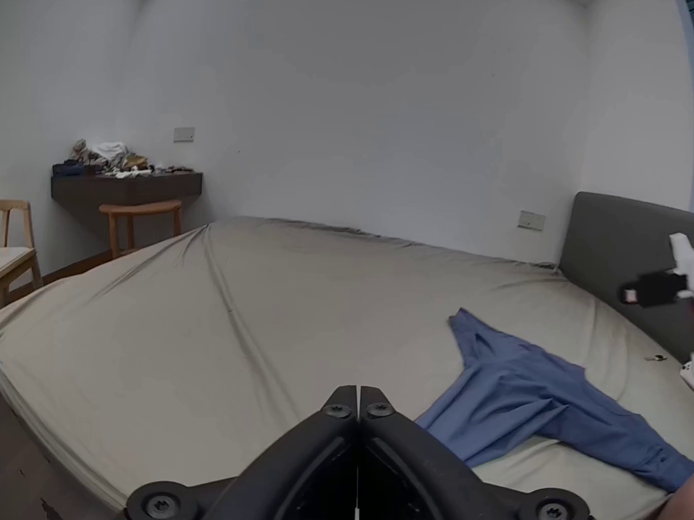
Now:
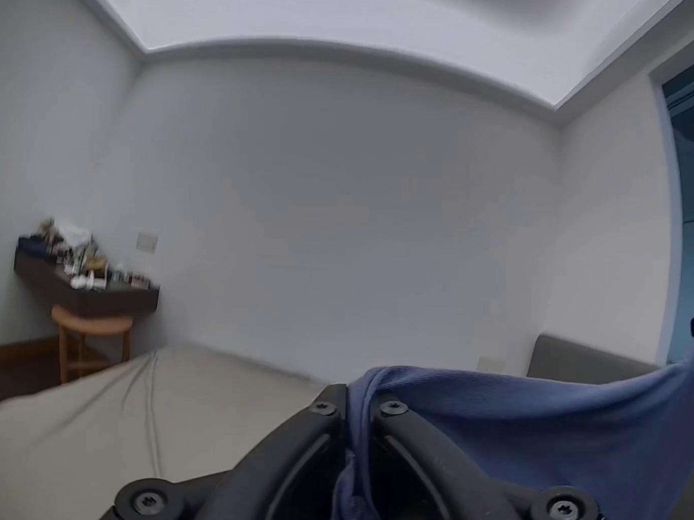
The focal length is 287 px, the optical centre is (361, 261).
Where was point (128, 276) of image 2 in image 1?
[170, 169]
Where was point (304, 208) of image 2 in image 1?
[340, 73]
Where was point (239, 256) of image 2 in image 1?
[280, 125]
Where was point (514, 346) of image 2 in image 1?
[553, 202]
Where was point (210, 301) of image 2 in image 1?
[255, 174]
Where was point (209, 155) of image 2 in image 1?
[237, 42]
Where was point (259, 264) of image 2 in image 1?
[301, 130]
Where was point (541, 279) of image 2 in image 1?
[575, 140]
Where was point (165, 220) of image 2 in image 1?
[200, 110]
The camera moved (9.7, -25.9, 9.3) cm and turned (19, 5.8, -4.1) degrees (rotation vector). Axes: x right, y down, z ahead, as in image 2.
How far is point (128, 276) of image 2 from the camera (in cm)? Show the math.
Same point in image 1: (170, 169)
Lens distortion: too large to triangulate
Estimated depth: about 138.2 cm
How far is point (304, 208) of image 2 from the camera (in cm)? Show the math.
Same point in image 1: (340, 73)
Lens distortion: too large to triangulate
Estimated depth: about 150.7 cm
